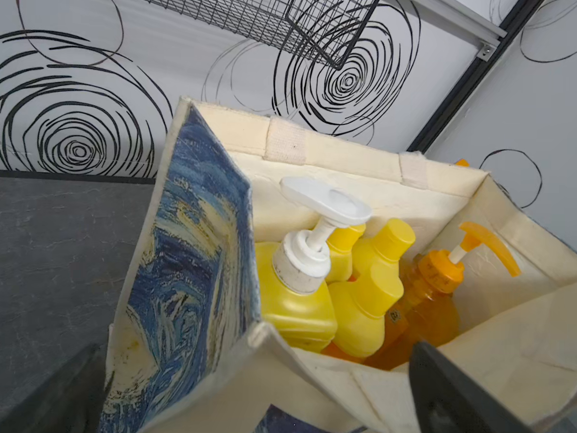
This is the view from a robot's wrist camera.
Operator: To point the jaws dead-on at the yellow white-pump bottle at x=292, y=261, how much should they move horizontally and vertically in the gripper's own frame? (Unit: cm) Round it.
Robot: 2 to the right; 5 down
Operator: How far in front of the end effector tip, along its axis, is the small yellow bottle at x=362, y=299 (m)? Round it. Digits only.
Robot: 0.10
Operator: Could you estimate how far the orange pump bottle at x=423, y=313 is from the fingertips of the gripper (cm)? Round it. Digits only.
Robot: 28
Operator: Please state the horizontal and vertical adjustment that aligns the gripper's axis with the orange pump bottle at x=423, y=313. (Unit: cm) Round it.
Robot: 16 to the right; 17 down
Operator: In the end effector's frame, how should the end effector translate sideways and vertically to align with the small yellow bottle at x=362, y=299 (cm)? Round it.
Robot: 8 to the right; 9 down
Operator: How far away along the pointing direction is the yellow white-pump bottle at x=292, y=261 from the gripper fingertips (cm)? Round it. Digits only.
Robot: 9
